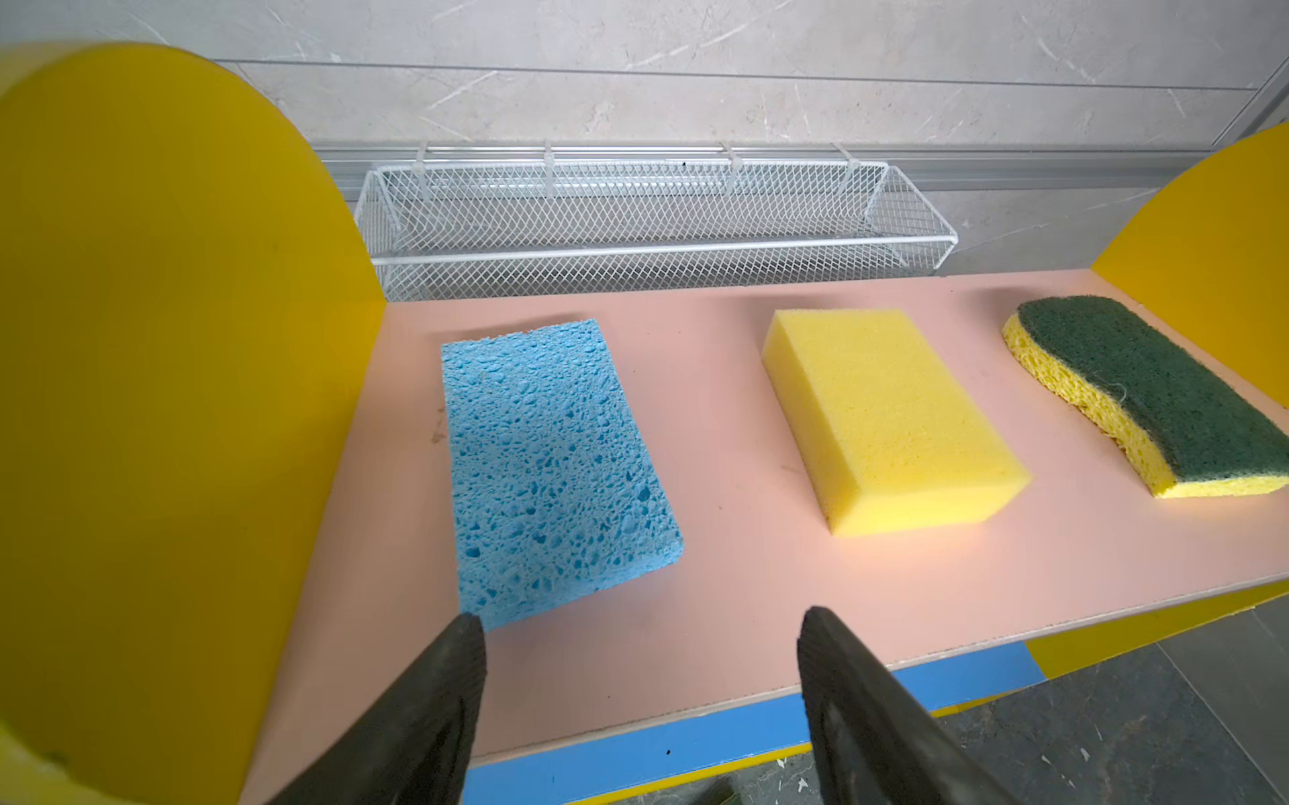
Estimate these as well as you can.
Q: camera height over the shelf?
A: 162 millimeters
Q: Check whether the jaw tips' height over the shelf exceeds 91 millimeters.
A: no
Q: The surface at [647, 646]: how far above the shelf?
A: 0 millimeters
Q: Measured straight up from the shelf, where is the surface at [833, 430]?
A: 28 millimeters
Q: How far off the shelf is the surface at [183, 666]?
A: 36 millimeters
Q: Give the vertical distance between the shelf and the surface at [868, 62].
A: 75 millimeters
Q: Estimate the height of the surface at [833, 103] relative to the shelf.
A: 48 millimeters
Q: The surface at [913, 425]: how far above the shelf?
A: 29 millimeters
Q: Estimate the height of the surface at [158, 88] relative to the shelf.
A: 117 millimeters
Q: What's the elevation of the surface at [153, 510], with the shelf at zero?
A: 62 millimeters
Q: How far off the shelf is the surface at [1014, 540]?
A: 0 millimeters
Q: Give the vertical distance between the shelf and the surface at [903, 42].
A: 88 millimeters
